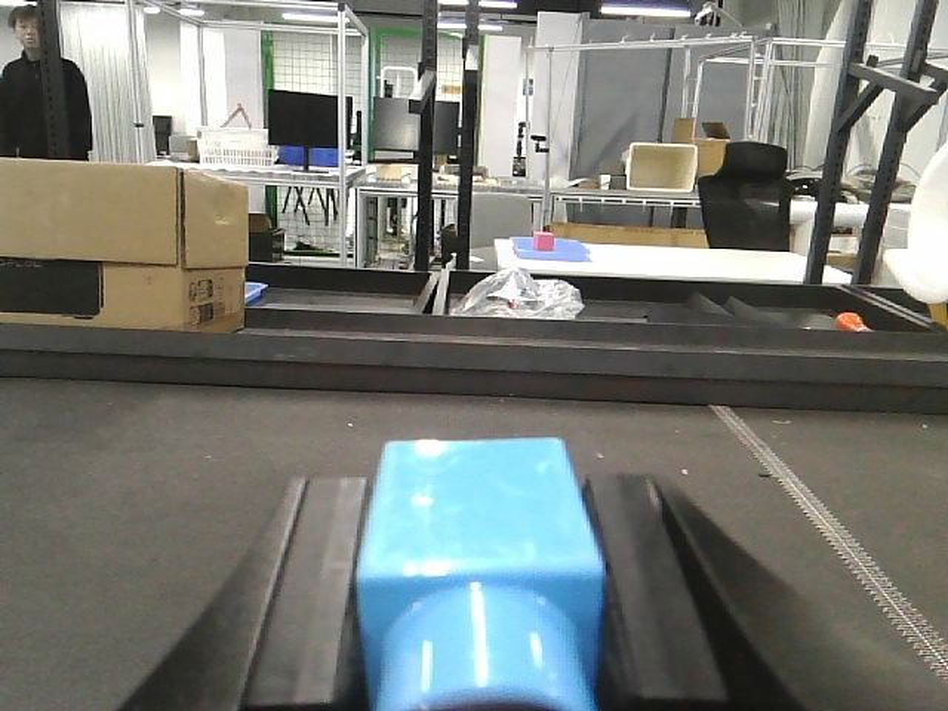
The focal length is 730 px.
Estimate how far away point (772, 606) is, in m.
0.082
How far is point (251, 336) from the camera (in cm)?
97.9
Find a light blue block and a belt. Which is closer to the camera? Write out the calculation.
Light blue block: pixel (477, 528), depth ≈ 8.9 cm
Belt: pixel (148, 446), depth ≈ 81.8 cm
Depths: 8.9 < 81.8
Closer: light blue block
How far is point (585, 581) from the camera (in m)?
0.083
